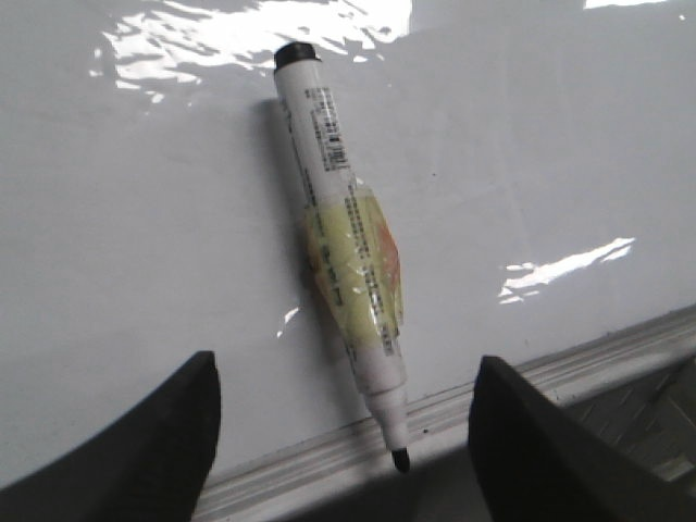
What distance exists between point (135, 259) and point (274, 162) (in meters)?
0.05

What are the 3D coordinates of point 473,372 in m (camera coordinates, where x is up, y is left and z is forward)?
(-0.049, -0.046, 0.197)

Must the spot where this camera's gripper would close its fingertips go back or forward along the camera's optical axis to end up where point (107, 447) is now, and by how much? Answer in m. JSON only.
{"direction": "back", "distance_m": 0.041}

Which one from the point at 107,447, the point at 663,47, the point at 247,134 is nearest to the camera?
the point at 107,447

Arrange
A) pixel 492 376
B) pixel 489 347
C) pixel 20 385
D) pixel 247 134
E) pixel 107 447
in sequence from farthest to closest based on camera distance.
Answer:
pixel 489 347 > pixel 247 134 > pixel 20 385 > pixel 492 376 > pixel 107 447

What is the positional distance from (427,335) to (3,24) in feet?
0.54

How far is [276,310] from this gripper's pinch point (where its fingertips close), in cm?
6.4

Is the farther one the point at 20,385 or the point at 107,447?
the point at 20,385

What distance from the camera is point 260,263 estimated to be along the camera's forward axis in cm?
17.5

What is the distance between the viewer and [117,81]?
16.7cm

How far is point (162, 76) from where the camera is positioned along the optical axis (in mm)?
171

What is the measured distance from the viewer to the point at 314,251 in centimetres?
16.6

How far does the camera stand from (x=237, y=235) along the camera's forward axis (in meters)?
0.17

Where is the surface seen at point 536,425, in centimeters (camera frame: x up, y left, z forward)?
(-2.9, -3.0, 8.5)

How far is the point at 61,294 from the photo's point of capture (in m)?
0.16

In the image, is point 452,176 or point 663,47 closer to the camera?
point 452,176

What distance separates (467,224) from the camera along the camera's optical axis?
203 mm

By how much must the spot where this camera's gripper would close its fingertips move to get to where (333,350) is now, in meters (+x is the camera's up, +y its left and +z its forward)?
(-0.005, 0.005, 0.064)

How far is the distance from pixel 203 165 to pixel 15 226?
55 millimetres

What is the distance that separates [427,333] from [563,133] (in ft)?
0.34

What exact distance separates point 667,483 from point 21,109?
17.7cm

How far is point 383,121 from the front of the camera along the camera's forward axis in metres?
0.20

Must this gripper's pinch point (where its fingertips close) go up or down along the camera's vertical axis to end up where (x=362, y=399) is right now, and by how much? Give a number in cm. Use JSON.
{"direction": "down", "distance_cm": 2.1}

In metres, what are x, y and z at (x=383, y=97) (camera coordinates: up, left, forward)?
(0.052, -0.013, 0.197)

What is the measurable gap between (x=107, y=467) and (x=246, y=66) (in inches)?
5.54

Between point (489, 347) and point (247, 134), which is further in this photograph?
point (489, 347)

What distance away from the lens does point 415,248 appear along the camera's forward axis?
19.5cm
